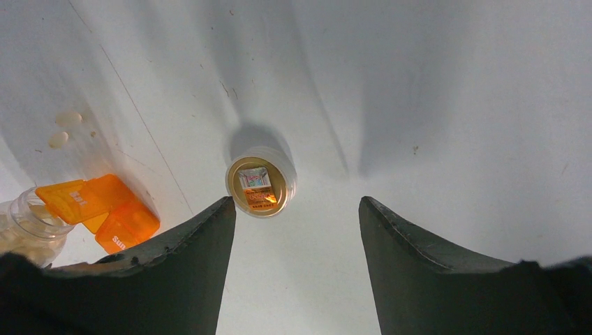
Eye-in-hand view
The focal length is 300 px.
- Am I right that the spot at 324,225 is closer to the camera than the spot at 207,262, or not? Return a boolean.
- false
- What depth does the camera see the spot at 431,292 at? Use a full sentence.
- The spot at 431,292 is at a depth of 0.069 metres.
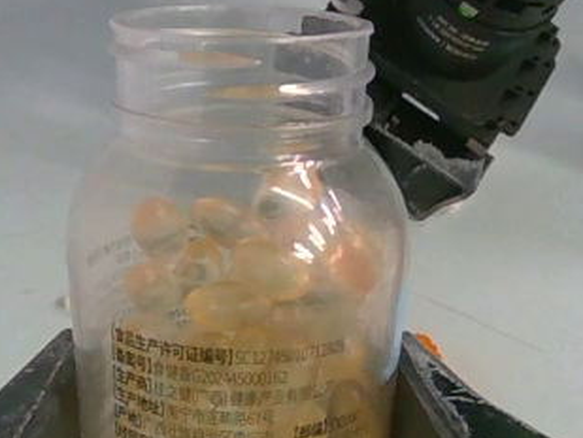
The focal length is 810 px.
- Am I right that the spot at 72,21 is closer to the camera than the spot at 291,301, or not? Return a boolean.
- false
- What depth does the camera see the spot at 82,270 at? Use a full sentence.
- The spot at 82,270 is at a depth of 0.109 metres.
